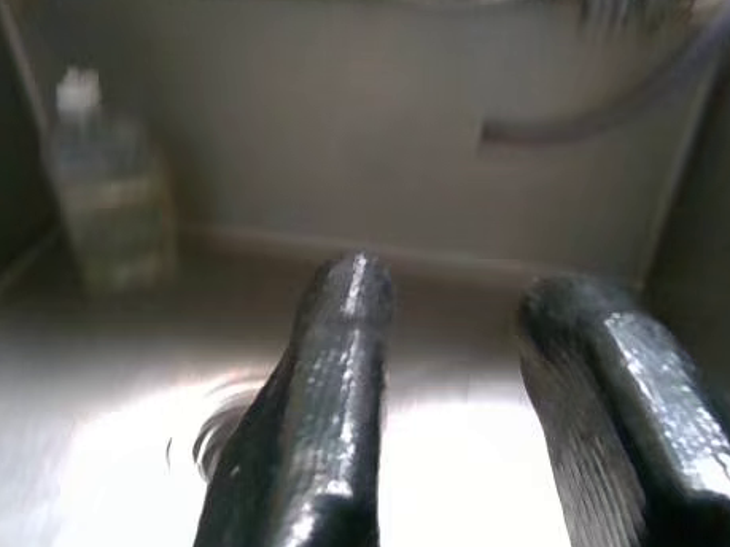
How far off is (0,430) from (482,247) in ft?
1.173

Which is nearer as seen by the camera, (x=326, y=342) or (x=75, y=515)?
(x=326, y=342)

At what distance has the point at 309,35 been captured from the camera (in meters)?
0.436

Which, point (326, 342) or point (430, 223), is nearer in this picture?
point (326, 342)

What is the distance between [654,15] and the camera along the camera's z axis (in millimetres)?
284

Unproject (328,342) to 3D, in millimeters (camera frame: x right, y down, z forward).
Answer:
(-4, 8, 71)

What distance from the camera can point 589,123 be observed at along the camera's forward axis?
422mm

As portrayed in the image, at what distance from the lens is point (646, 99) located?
0.403 meters

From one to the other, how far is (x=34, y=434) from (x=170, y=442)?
0.088 metres

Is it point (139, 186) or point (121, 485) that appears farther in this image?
point (139, 186)

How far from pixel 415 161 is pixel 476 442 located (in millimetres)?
203

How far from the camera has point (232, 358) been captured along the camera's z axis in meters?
0.461

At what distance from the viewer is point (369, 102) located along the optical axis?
0.453 metres

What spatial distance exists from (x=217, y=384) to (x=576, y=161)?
29.1 cm

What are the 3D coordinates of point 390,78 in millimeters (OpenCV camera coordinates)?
(18, -134, 439)

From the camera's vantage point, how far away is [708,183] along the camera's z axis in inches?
14.46

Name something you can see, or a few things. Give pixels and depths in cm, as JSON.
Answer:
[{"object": "bottle", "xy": [104, 205], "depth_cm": 48.4}]

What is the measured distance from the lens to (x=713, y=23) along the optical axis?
371 mm
